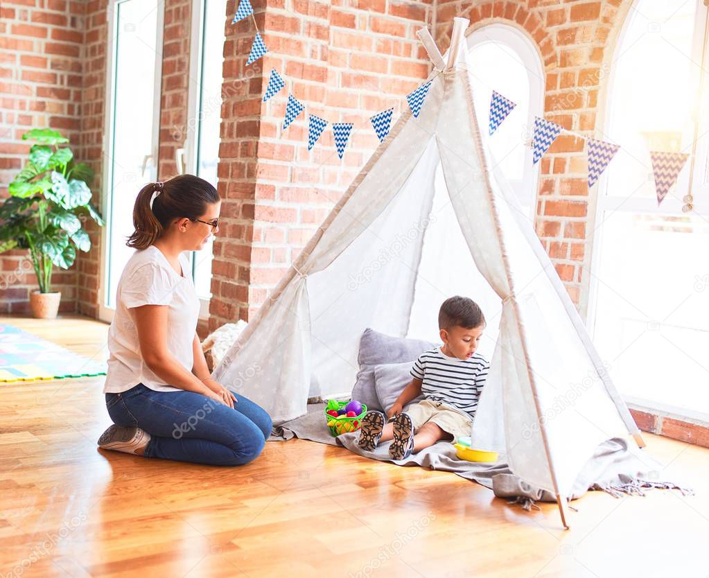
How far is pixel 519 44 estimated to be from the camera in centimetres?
403

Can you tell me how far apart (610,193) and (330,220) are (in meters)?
1.30

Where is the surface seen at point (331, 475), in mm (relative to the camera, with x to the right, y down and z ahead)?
(-75, 608, 2758)

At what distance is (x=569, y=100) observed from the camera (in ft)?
12.3

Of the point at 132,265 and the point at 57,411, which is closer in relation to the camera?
the point at 132,265

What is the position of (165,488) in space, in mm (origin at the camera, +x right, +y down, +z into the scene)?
(-567, 597, 2531)

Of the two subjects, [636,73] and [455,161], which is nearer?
[455,161]

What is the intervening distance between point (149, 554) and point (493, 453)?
4.39 feet

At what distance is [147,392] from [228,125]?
1.81 metres

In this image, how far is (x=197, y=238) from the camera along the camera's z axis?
9.14 ft

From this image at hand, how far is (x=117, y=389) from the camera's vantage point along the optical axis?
9.12 ft

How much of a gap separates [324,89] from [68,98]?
2.64 m

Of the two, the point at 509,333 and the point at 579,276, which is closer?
the point at 509,333

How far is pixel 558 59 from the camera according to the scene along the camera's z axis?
3.81 metres

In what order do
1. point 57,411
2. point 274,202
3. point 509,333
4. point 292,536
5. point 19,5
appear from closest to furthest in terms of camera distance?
point 292,536 < point 509,333 < point 57,411 < point 274,202 < point 19,5

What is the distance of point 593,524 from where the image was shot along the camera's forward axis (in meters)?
2.44

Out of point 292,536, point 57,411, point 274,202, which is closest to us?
point 292,536

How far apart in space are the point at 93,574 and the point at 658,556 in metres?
1.43

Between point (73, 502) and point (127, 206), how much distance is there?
3528 millimetres

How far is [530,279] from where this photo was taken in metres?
2.77

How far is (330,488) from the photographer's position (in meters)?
2.62

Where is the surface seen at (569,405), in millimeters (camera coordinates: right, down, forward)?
(675, 365, 2652)

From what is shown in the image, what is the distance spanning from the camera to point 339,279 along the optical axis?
11.6 feet
